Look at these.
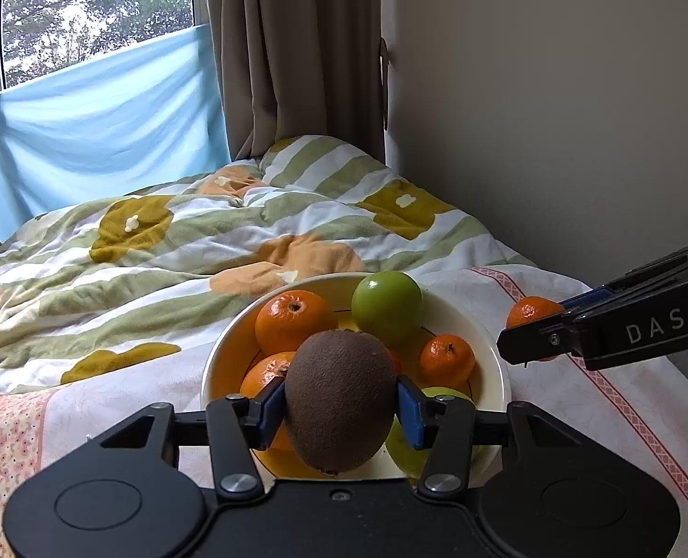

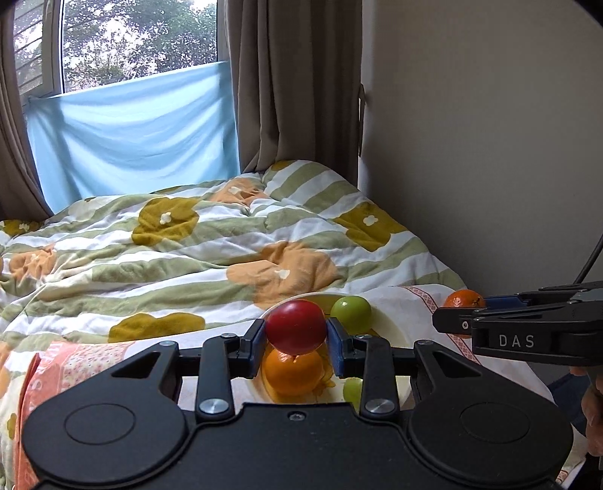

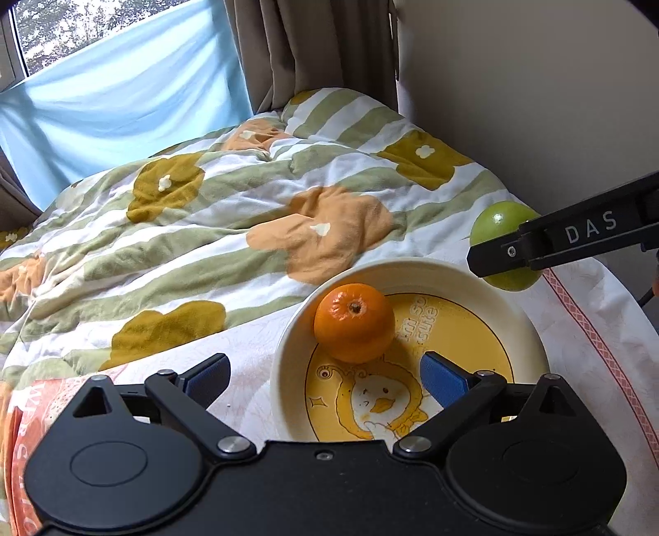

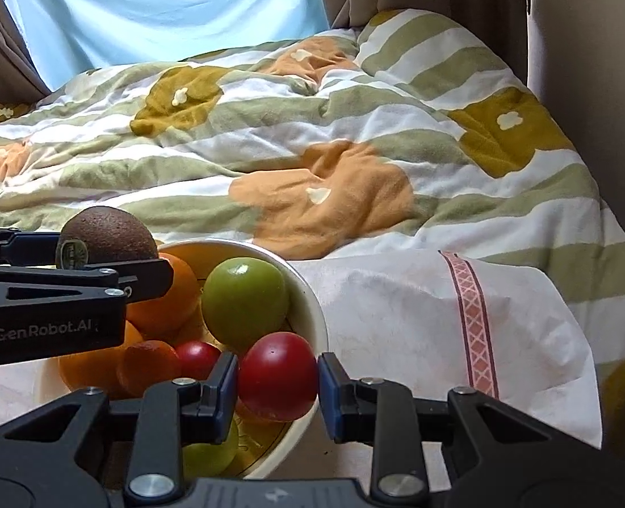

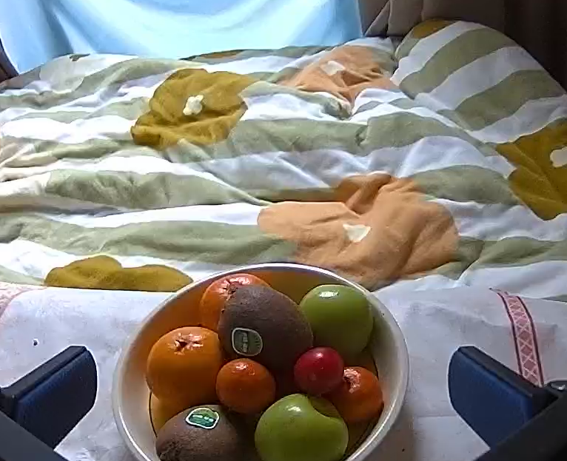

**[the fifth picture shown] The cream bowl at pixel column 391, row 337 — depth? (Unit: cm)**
I'd say 36.6 cm.

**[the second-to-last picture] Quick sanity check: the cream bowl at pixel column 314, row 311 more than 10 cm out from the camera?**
Yep

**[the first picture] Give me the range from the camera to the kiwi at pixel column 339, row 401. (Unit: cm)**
Around 12.0 cm.

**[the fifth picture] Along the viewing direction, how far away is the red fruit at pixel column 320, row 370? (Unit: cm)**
Its depth is about 32.5 cm.

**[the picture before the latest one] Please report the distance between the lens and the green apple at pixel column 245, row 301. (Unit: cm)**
It's about 24.3 cm away.

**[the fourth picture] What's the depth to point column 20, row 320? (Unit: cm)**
I'd estimate 10.0 cm.

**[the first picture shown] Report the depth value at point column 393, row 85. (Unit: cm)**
About 116.0 cm from the camera.

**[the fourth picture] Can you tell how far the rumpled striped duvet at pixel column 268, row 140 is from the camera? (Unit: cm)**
I'd say 73.3 cm.

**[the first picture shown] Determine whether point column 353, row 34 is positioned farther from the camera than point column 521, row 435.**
Yep

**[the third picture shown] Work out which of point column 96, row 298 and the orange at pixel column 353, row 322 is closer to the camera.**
The orange at pixel column 353, row 322 is in front.

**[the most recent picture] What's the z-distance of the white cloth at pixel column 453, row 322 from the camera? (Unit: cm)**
40.6 cm.

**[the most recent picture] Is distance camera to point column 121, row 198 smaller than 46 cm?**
Nope

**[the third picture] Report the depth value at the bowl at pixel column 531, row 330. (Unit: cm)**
I'd estimate 19.5 cm.

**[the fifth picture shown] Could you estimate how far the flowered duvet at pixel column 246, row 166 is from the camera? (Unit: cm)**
Maybe 91.4 cm.

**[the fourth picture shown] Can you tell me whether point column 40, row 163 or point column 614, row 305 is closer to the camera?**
Point column 614, row 305 is in front.

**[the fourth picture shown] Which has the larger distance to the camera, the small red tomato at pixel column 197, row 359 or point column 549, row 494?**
The small red tomato at pixel column 197, row 359 is the farther one.

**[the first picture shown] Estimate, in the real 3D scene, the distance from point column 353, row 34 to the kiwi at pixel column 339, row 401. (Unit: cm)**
Straight line: 133.8 cm.

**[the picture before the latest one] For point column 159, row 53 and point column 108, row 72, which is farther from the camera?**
point column 159, row 53

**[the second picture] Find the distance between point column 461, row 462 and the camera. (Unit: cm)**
That's 3.8 cm.

